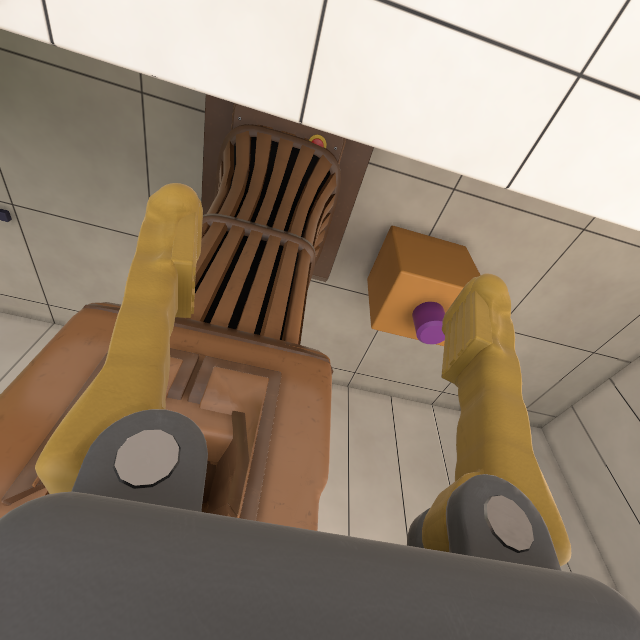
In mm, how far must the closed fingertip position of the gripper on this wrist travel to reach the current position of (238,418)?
270

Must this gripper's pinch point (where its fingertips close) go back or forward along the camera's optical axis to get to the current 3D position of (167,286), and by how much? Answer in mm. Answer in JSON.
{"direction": "back", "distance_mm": 47}

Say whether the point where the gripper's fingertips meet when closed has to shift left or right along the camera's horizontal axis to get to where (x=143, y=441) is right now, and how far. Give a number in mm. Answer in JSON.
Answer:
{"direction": "left", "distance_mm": 34}

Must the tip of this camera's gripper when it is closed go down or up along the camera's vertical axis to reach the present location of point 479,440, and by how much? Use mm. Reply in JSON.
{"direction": "down", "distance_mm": 53}

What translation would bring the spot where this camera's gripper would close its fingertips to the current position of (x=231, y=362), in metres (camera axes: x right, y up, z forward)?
(-0.111, -0.073, 0.271)

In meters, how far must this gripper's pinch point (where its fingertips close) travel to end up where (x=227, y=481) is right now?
0.289

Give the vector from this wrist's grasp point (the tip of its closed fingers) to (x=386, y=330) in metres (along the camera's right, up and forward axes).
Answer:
(0.221, -0.058, 1.031)

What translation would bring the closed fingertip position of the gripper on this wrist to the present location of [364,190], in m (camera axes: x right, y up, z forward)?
(0.144, 0.413, 1.016)

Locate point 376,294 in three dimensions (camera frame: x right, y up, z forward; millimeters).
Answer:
(198, 89, 1194)

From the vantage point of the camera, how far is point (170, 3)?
1.015ft

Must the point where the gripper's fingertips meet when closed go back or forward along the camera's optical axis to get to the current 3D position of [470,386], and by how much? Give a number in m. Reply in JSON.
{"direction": "back", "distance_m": 0.030}

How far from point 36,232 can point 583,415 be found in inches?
104.64

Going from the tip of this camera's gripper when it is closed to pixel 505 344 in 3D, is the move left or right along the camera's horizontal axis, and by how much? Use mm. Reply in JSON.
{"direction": "right", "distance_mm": 54}

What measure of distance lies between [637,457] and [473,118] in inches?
73.38

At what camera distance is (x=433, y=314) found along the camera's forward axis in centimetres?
102.5

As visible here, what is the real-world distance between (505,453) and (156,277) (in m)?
0.093

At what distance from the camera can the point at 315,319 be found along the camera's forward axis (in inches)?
61.14

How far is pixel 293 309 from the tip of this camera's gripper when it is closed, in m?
0.421

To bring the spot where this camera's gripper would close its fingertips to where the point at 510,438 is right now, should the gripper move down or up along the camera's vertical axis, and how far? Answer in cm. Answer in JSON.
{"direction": "down", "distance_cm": 5.1}

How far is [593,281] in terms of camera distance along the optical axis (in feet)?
4.384
